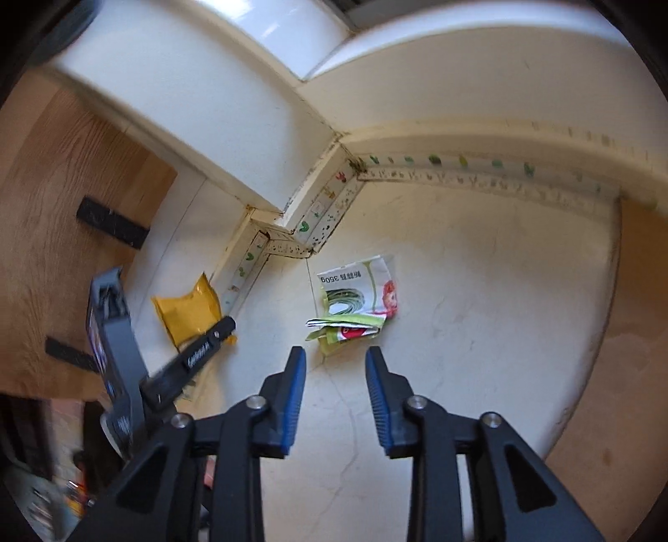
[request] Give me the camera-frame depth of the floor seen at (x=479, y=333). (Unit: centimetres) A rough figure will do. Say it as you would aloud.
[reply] Thirteen centimetres
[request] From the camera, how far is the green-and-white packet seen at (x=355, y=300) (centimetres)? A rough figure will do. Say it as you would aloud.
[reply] Eighteen centimetres
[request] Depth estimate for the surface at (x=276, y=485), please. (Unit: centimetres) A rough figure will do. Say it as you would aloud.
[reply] Sixteen centimetres
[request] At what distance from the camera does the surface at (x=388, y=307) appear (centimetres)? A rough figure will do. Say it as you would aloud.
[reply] Seventeen centimetres
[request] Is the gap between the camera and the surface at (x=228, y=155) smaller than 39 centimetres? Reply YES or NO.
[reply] YES
